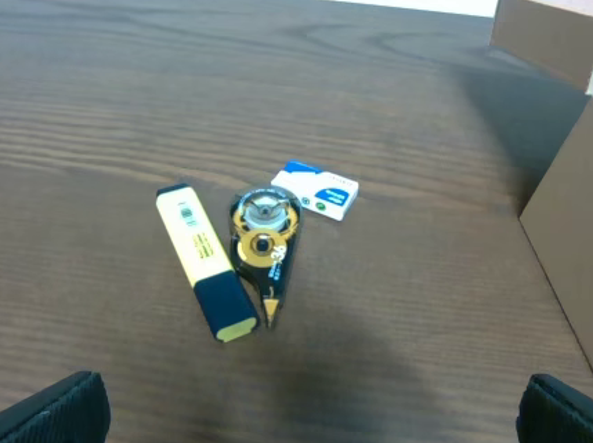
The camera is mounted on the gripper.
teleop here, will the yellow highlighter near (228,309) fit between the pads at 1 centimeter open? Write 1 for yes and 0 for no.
0

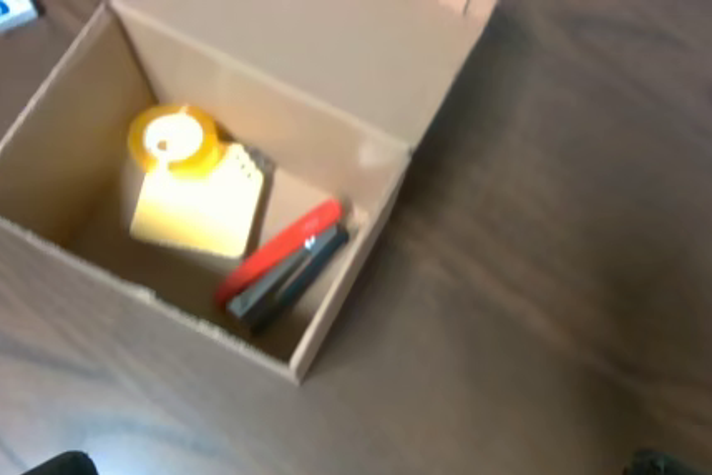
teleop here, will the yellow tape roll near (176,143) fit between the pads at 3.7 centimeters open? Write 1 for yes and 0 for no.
0

